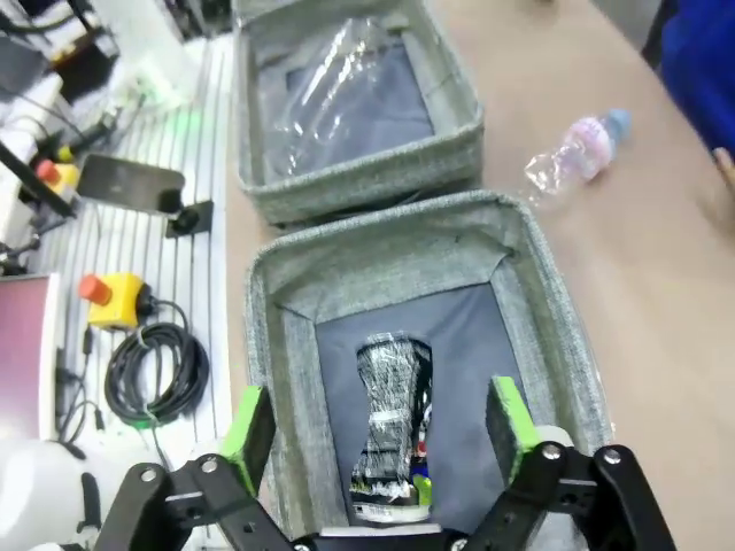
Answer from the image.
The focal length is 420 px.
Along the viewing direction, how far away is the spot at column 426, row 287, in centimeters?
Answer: 35.7
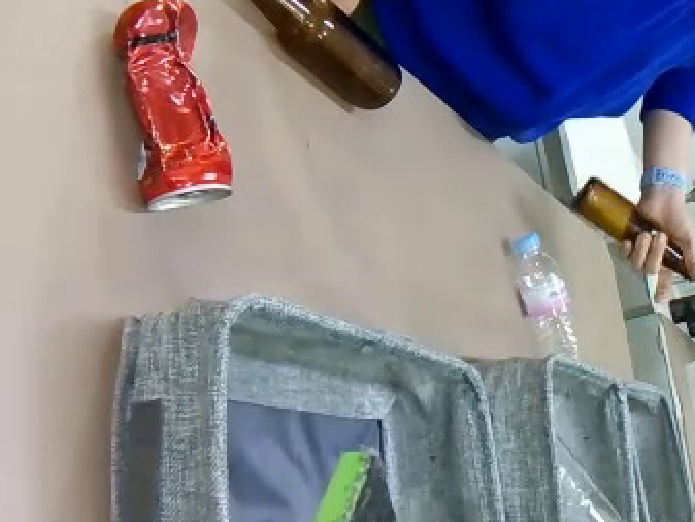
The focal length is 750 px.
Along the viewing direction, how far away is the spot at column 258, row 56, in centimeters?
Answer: 56.6
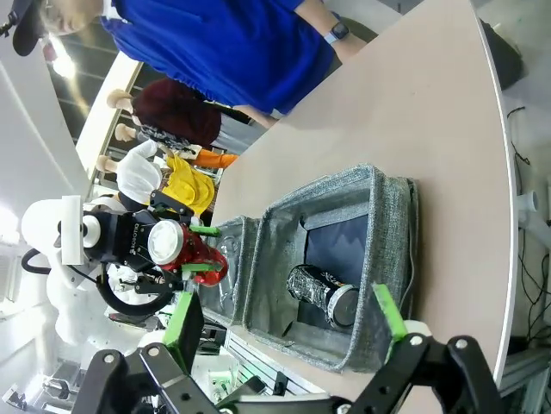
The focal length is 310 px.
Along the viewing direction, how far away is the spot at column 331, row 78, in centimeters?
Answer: 62.5
